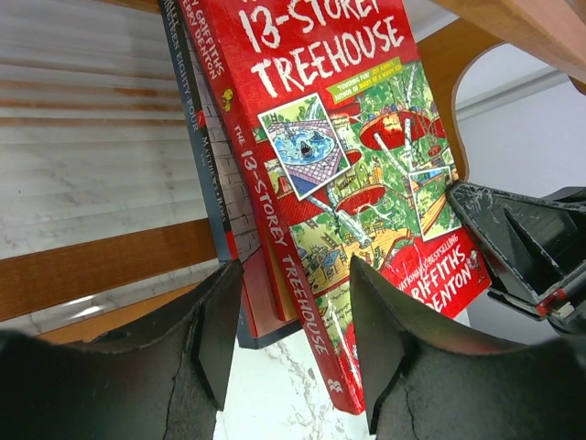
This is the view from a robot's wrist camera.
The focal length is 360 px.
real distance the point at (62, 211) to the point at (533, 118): 691 mm
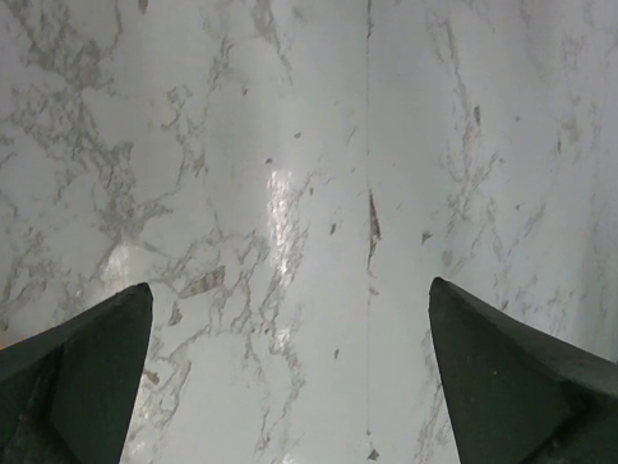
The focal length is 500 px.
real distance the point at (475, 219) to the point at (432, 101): 101 mm
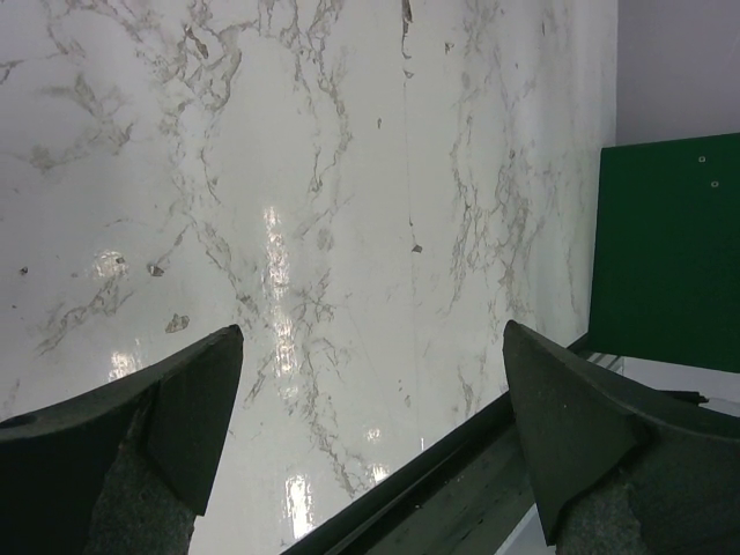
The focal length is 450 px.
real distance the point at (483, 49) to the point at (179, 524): 390 mm
